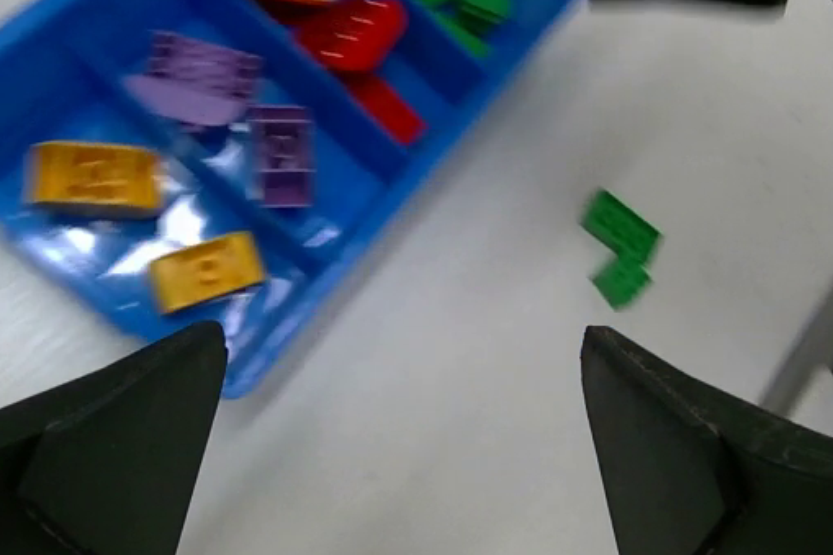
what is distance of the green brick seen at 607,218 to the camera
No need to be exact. Close to 49cm.
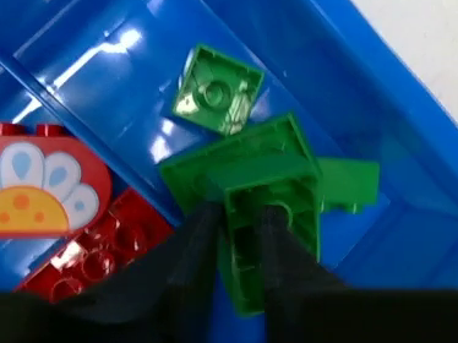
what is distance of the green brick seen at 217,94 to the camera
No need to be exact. Close to 21cm.
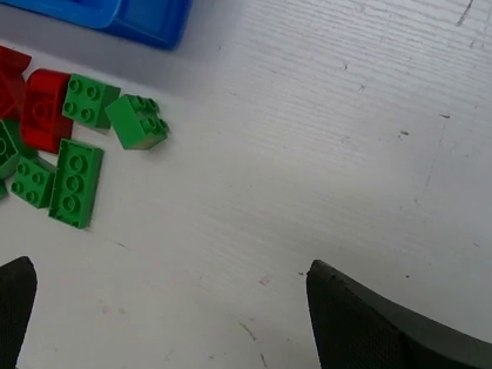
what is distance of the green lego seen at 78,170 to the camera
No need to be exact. Close to 35cm.
